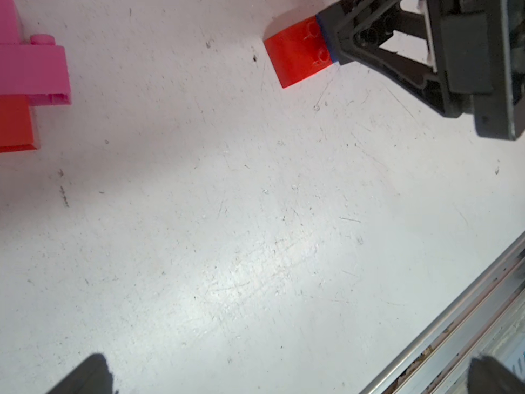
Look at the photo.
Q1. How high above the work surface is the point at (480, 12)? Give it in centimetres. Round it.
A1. Roughly 14 centimeters.

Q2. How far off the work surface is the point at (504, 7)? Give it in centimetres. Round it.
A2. Roughly 14 centimeters.

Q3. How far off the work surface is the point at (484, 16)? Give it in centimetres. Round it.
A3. Roughly 14 centimeters.

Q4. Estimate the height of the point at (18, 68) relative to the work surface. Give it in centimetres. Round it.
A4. Roughly 3 centimeters.

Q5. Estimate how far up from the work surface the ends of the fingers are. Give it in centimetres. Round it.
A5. Roughly 13 centimeters.

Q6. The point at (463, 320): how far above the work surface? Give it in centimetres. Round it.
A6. Roughly 0 centimeters.

